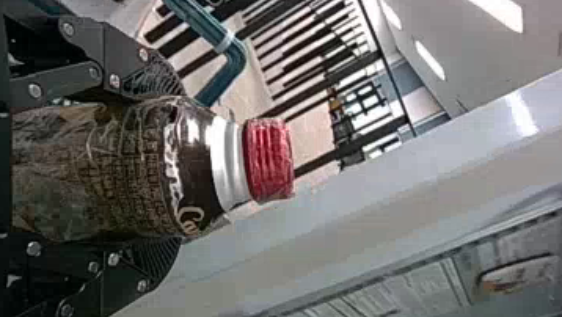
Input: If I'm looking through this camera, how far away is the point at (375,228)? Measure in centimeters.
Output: It's about 23.3 centimeters away.
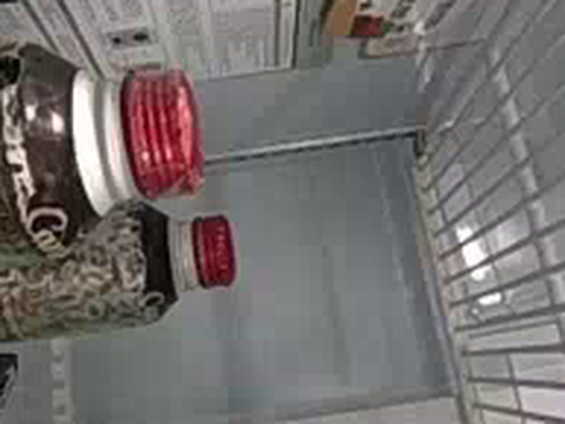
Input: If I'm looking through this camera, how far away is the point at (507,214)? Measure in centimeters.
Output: It's about 33.0 centimeters away.
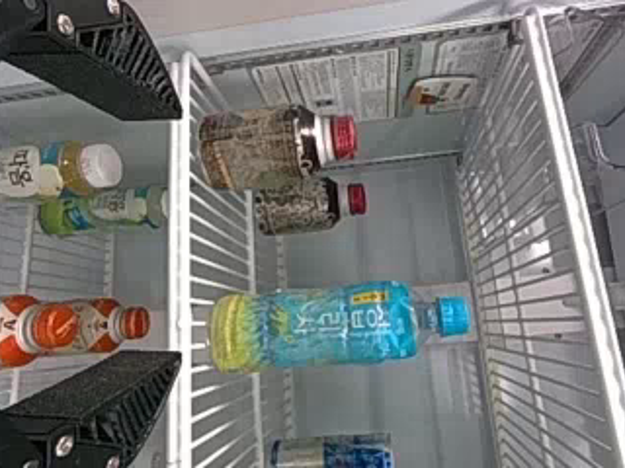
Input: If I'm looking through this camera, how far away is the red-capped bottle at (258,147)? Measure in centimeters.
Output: It's about 33.9 centimeters away.
